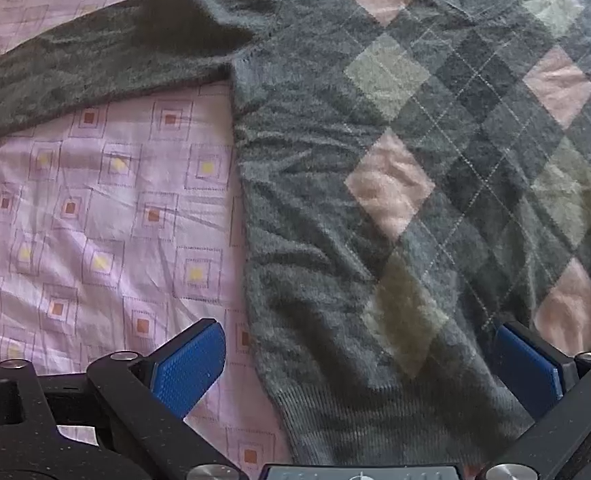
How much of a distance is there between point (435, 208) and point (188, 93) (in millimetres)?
236

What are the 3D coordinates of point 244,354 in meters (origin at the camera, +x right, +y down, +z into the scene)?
(-0.038, 0.084, 0.367)

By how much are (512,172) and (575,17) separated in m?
0.199

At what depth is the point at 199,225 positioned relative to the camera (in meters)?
0.398

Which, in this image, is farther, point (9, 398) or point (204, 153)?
point (204, 153)

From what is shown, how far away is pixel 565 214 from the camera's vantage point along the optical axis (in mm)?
362

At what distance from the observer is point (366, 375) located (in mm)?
348

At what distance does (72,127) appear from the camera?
1.439 ft

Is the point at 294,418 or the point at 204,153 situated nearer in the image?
the point at 294,418

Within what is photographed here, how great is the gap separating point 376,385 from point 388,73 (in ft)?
0.835

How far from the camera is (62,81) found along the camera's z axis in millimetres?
449

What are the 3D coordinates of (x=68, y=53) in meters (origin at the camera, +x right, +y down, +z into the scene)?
(-0.238, -0.185, 0.461)

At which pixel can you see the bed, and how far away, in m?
(95, 194), 0.417 m

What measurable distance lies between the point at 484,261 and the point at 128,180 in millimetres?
297

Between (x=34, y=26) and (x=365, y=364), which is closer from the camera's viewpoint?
(x=365, y=364)

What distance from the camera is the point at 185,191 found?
1.338 feet

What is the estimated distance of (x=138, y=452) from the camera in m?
0.075

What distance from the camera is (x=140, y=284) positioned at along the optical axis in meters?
0.390
